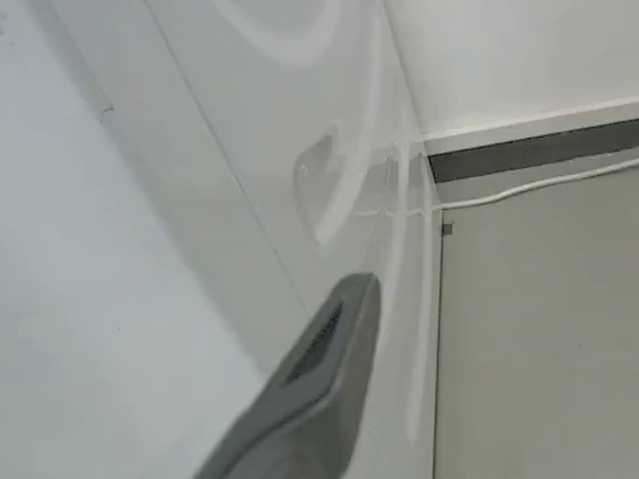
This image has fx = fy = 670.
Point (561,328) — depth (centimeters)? Its depth is about 62 centimeters.
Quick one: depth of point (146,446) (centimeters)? I'd estimate 35 centimeters.
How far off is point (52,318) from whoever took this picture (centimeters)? 29 centimeters, roughly.
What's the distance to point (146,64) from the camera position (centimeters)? About 25 centimeters.
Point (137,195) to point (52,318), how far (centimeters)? The distance is about 8 centimeters.
